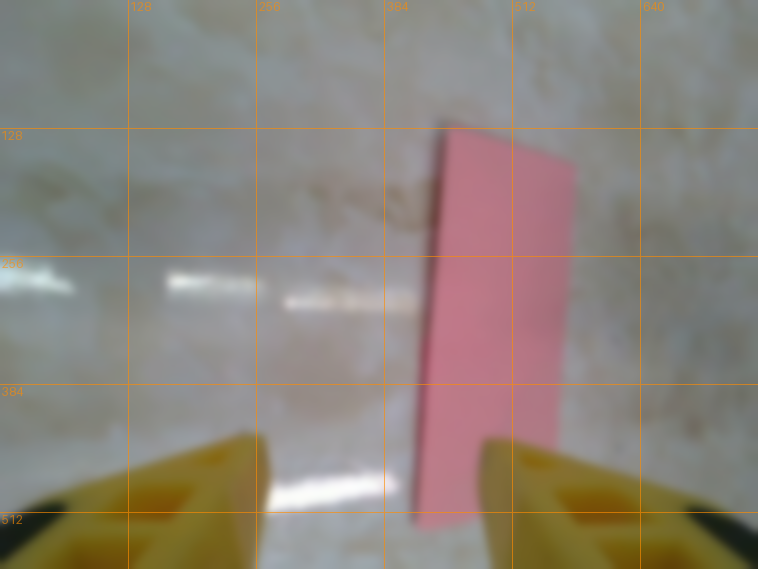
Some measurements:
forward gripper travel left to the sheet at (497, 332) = 5.5 inches
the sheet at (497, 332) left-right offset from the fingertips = 2.5 inches right
